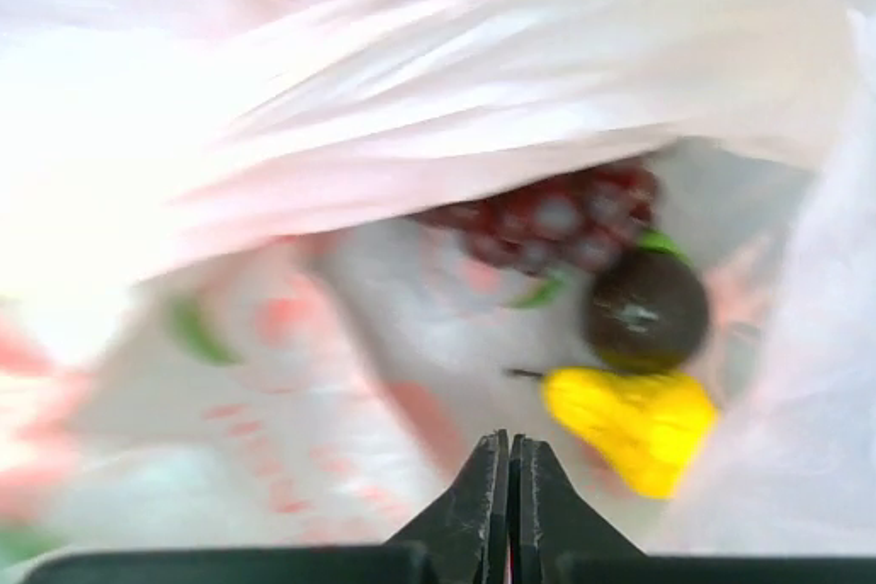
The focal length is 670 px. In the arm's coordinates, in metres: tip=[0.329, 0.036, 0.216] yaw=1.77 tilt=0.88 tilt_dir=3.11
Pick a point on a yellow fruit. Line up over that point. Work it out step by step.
Yellow fruit: at (638, 424)
Going straight down, the gripper lands at: (418, 399)
Error right in the image ≈ 0.106 m
Error up in the image ≈ -0.010 m
Image right, in the arm's axes = (cos(yaw), sin(yaw)) = (cos(1.77), sin(1.77)) = (-0.198, 0.980)
Image up, in the arm's axes = (-sin(yaw), cos(yaw)) = (-0.980, -0.198)
Move = error right × image right + error up × image up = 0.106 × (-0.198, 0.980) + (-0.010) × (-0.980, -0.198) = (-0.011, 0.106) m
Goal = tip + move = (0.329, 0.036) + (-0.011, 0.106) = (0.318, 0.142) m
Distance to move = √((-0.011)² + 0.106²) = 0.107 m
Lined up before the move (within 0.02 m)? 0.107 ≥ 0.02, so no
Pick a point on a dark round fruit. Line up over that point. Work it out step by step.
Dark round fruit: at (647, 309)
Going straight down, the gripper lands at: (418, 399)
Error right in the image ≈ 0.103 m
Error up in the image ≈ 0.046 m
Image right, in the arm's axes = (cos(yaw), sin(yaw)) = (cos(1.77), sin(1.77)) = (-0.198, 0.980)
Image up, in the arm's axes = (-sin(yaw), cos(yaw)) = (-0.980, -0.198)
Move = error right × image right + error up × image up = 0.103 × (-0.198, 0.980) + 0.046 × (-0.980, -0.198) = (-0.065, 0.092) m
Goal = tip + move = (0.329, 0.036) + (-0.065, 0.092) = (0.264, 0.128) m
Distance to move = √((-0.065)² + 0.092²) = 0.113 m
Lined up before the move (within 0.02 m)? 0.113 ≥ 0.02, so no
